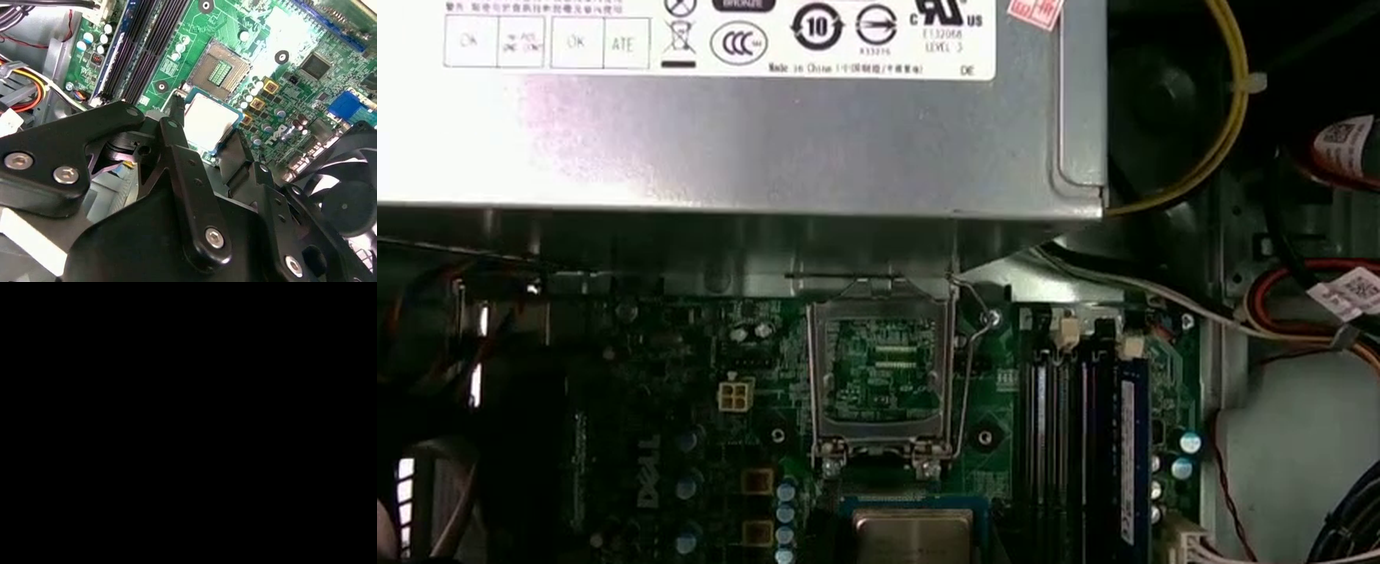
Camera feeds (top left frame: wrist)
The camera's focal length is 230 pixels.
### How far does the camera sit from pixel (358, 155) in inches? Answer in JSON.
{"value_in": 6.7}

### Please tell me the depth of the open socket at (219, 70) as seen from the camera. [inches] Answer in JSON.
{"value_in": 7.9}

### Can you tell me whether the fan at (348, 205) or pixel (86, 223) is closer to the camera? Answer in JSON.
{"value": "pixel (86, 223)"}

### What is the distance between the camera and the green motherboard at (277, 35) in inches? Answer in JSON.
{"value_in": 7.3}

